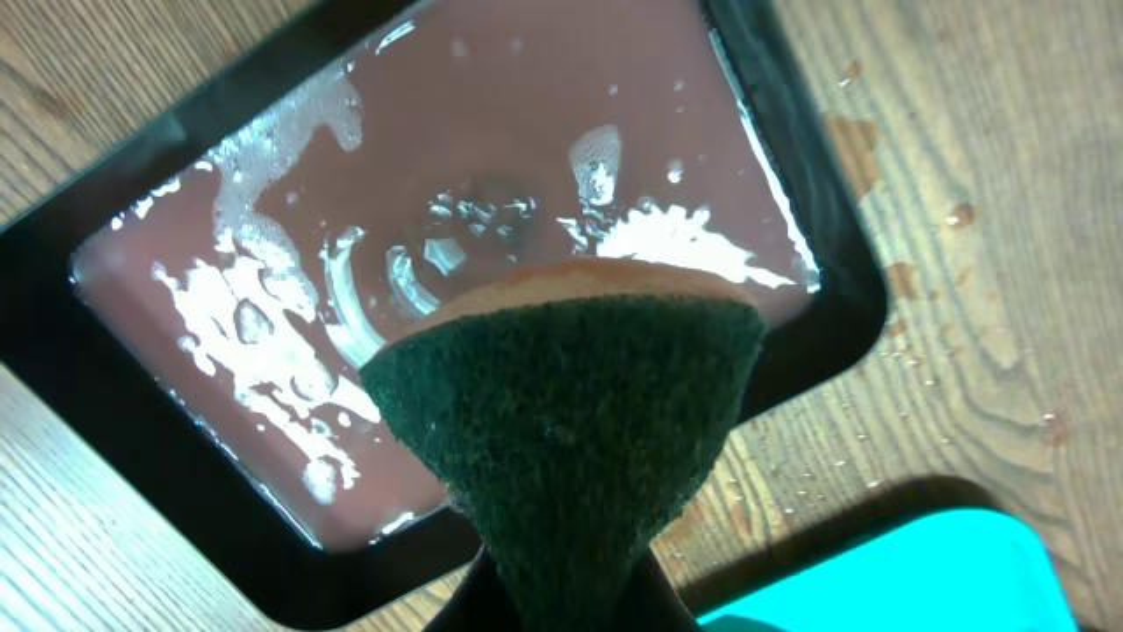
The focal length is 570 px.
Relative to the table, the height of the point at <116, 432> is 2.7 centimeters.
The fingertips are 13.8 centimeters off the table.
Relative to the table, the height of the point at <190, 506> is 2.8 centimeters.
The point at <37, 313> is 1.7 centimeters above the table.
